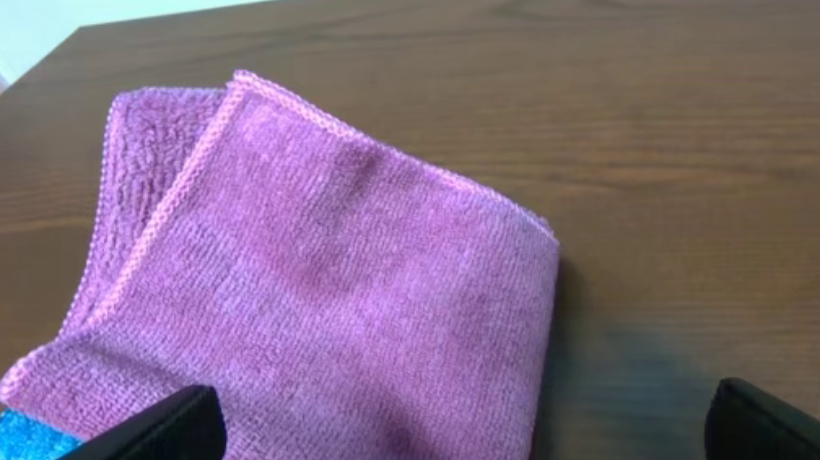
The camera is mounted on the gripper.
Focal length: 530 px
lateral offset of the pink cloth at pixel (337, 285) from the gripper fingers? Roughly is fine.
Answer: Left 4 centimetres.
How far does the blue cloth at pixel (20, 439) sit to either side of the jaws? Roughly is fine.
Answer: Left 14 centimetres.
Tell me how much farther the gripper must advance to line up with the pink cloth at pixel (337, 285). Roughly is fine.
Answer: 8 centimetres.
Estimate the vertical offset, in the end effector's frame, from the end-effector axis to the blue cloth at pixel (20, 439). Roughly is fine.
Answer: Down 7 centimetres.
